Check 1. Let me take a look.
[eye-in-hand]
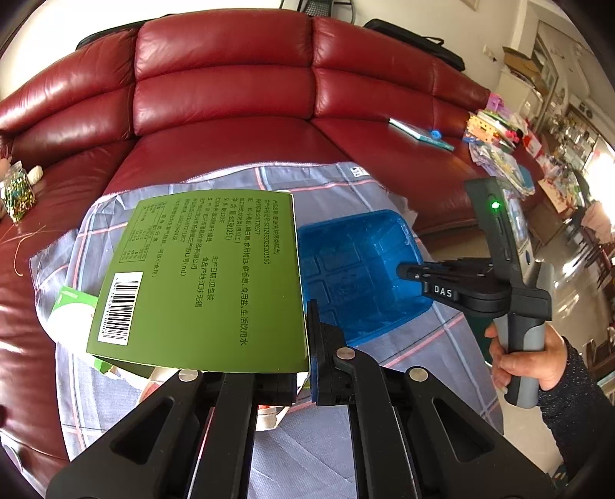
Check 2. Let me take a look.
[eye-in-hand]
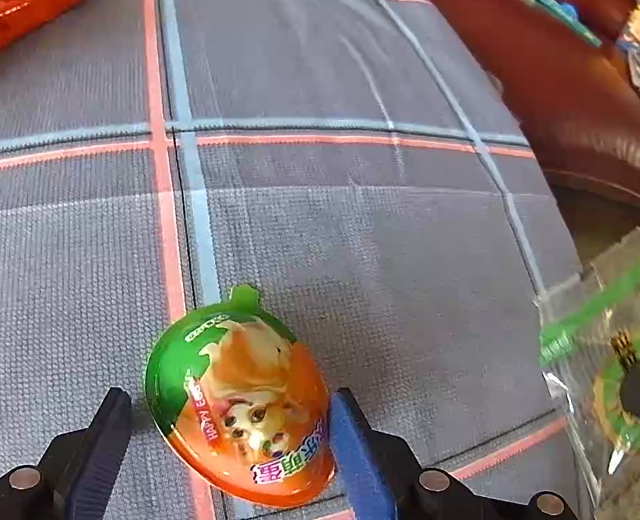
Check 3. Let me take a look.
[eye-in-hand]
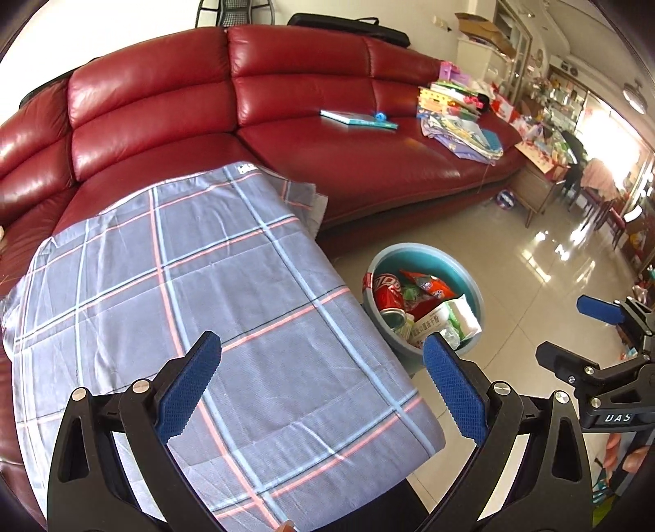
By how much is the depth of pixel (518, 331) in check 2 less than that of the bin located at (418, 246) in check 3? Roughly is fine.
0.29 meters
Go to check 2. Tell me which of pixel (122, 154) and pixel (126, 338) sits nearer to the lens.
pixel (126, 338)
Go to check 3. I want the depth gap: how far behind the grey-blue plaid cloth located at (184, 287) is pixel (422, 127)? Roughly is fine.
0.74 meters
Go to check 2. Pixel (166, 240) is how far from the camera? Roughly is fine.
0.14 meters
